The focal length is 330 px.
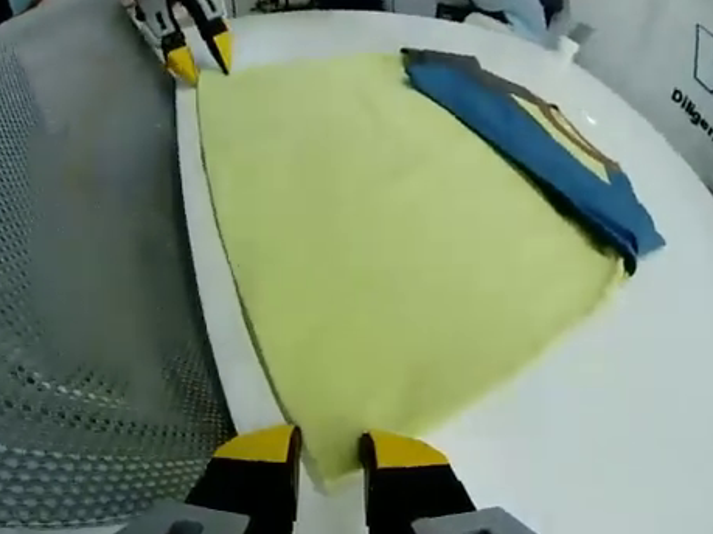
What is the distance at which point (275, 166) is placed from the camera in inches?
7.87

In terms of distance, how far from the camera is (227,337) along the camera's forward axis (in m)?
0.134

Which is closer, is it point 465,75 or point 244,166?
point 244,166

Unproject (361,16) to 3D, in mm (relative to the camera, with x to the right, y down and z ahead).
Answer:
(23, -508, 525)

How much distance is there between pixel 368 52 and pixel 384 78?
102 millimetres

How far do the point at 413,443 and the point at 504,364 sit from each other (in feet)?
0.235

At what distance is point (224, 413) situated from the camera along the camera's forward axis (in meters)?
0.123

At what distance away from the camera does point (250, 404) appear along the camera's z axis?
0.119m

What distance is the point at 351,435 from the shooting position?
0.117 meters

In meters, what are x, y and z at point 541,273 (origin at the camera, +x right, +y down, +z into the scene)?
(0.115, 0.003, 0.181)

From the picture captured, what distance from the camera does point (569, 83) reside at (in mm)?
533

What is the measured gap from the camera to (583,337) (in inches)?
6.28

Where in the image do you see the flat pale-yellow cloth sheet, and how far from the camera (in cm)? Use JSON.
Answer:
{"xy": [384, 247], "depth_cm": 17.3}

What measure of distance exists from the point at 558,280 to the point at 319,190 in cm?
15.9

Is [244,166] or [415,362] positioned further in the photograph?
[244,166]

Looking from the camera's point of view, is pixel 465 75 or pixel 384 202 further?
pixel 465 75

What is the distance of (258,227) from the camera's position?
6.67 inches

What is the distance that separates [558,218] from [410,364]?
172 millimetres
